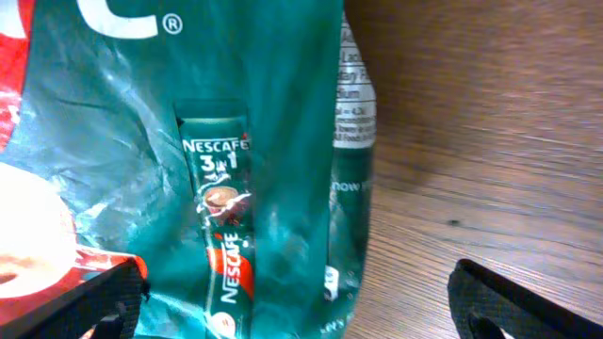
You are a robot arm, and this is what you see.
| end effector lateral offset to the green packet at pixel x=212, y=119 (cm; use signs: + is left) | +2.1 |
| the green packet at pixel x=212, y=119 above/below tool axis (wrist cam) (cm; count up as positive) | +5.1 |
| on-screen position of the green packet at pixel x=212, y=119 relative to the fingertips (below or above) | above |
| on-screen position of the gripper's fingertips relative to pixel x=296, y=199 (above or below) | below |
